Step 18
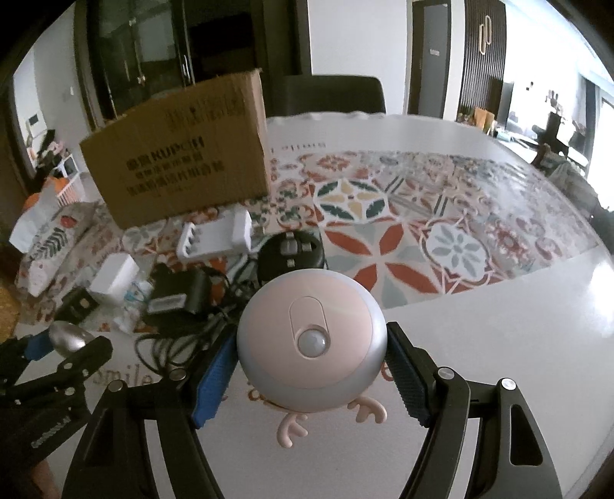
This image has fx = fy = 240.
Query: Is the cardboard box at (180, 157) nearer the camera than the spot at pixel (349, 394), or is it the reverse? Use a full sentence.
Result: Comparing the cardboard box at (180, 157) with the spot at pixel (349, 394), the nearer to the camera is the spot at pixel (349, 394).
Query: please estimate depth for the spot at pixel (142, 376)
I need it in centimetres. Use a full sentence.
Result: Looking through the camera, the spot at pixel (142, 376) is about 13.7 centimeters away.
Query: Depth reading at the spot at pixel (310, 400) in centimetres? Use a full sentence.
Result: The range from the camera to the spot at pixel (310, 400) is 8.2 centimeters.
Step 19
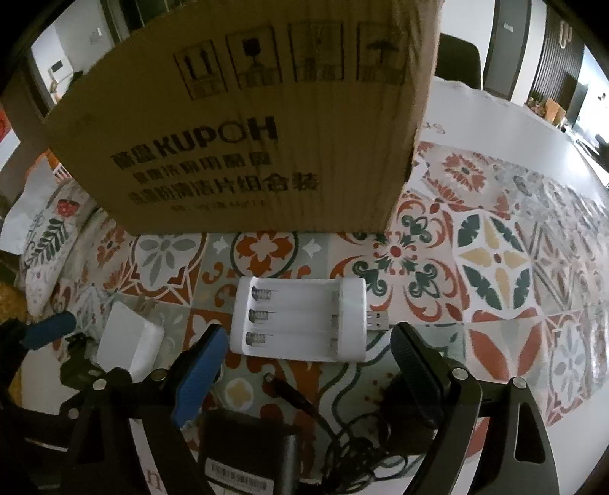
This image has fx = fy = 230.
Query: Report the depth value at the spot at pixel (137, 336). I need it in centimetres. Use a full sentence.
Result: The camera is separated from the spot at pixel (137, 336) by 11.6 centimeters.
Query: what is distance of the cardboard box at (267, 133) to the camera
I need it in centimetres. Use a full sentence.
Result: From the viewpoint of this photo, the cardboard box at (267, 133) is 8.6 centimeters away.
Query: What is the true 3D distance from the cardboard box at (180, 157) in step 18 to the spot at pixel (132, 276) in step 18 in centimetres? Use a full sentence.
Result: In the real scene, the cardboard box at (180, 157) in step 18 and the spot at pixel (132, 276) in step 18 are separated by 13.5 centimeters, point to point.
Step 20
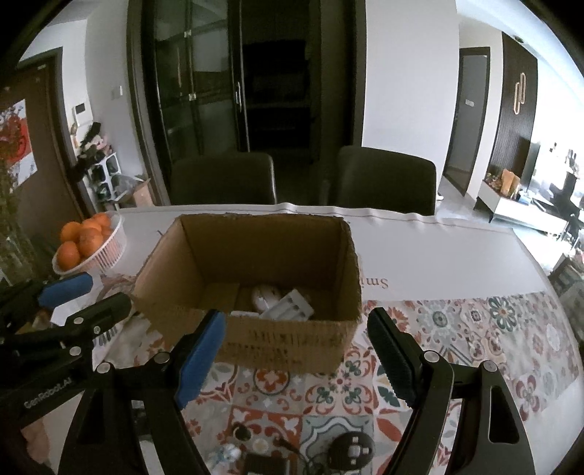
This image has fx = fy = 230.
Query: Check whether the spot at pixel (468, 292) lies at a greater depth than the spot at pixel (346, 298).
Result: Yes
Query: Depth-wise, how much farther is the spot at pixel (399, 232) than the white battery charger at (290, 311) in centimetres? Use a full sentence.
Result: The spot at pixel (399, 232) is farther from the camera than the white battery charger at (290, 311) by 18.6 centimeters.
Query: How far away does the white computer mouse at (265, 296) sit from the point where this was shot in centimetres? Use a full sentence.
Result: The picture puts the white computer mouse at (265, 296) at a depth of 32.8 centimeters.
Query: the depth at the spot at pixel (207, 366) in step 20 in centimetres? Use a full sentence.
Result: The distance from the camera to the spot at pixel (207, 366) in step 20 comes out to 8.4 centimeters.
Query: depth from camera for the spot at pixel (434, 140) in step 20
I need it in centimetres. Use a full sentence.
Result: The spot at pixel (434, 140) in step 20 lies at roughly 108.4 centimeters from the camera.
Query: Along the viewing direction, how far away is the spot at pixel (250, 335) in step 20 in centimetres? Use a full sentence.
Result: The spot at pixel (250, 335) in step 20 lies at roughly 19.3 centimeters from the camera.
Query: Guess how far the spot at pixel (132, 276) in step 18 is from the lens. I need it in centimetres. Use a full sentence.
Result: Seen from the camera, the spot at pixel (132, 276) in step 18 lies at a depth of 19.8 centimeters.
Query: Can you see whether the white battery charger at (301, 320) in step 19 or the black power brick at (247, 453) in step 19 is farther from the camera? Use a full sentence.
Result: Comparing the black power brick at (247, 453) in step 19 and the white battery charger at (301, 320) in step 19, the more distant object is the white battery charger.
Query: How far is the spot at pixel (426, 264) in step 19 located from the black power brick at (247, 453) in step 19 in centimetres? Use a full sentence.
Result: The 3D distance between the spot at pixel (426, 264) in step 19 and the black power brick at (247, 453) in step 19 comes to 15.4 centimeters.
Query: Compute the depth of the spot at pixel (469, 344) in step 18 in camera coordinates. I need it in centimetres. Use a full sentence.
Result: The range from the camera to the spot at pixel (469, 344) in step 18 is 14.4 centimeters.
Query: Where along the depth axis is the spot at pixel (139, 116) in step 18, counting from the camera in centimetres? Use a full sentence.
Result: The scene depth at the spot at pixel (139, 116) in step 18 is 15.4 centimeters.
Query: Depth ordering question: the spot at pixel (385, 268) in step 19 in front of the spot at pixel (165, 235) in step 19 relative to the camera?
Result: Yes
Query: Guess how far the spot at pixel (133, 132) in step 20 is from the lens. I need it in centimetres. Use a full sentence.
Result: The distance from the camera to the spot at pixel (133, 132) in step 20 comes out to 117.4 centimeters.
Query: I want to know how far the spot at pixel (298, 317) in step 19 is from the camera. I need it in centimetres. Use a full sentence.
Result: In camera coordinates, the spot at pixel (298, 317) in step 19 has a depth of 12.8 centimeters.
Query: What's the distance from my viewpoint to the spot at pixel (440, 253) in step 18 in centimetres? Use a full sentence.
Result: The estimated depth of the spot at pixel (440, 253) in step 18 from the camera is 20.4 centimeters.
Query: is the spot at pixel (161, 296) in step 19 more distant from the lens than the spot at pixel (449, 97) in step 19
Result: No
